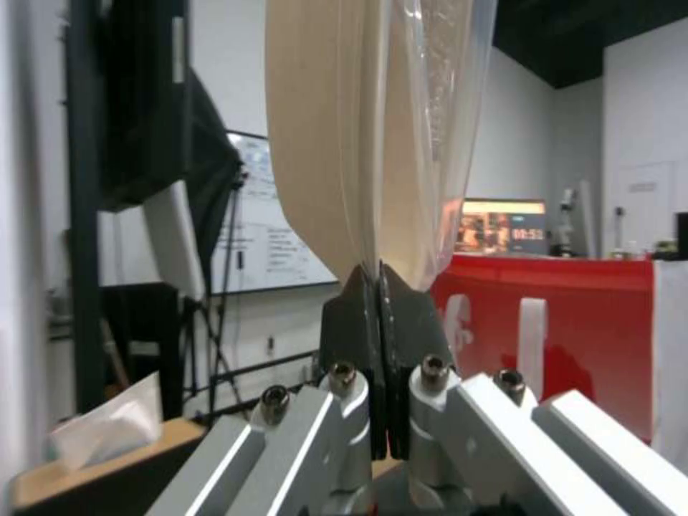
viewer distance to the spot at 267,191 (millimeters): 2532
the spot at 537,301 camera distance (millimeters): 422
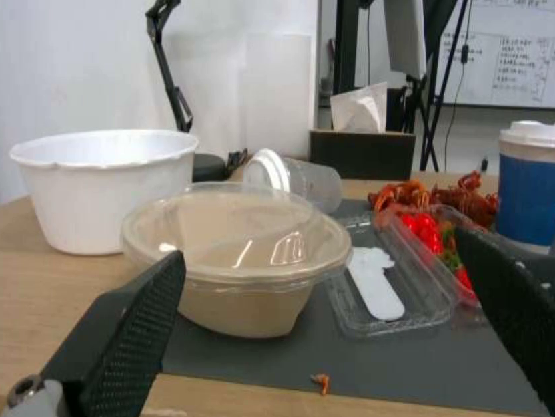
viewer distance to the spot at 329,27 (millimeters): 2341
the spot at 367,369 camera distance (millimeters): 242
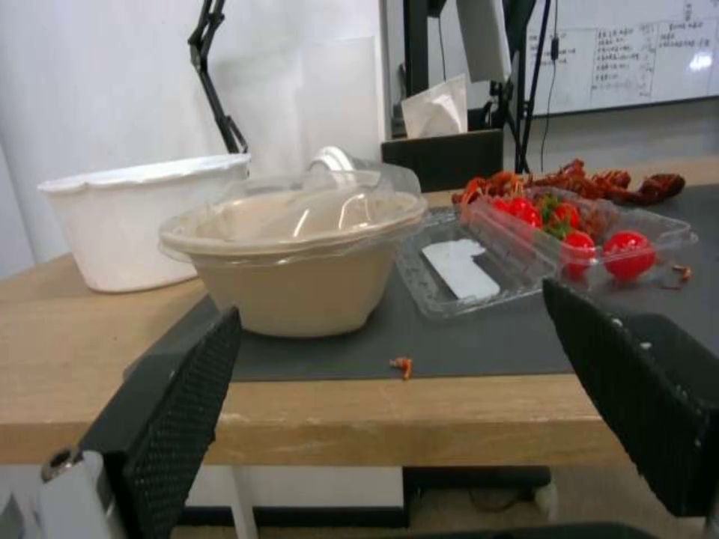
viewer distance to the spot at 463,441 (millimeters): 177
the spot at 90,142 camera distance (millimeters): 851
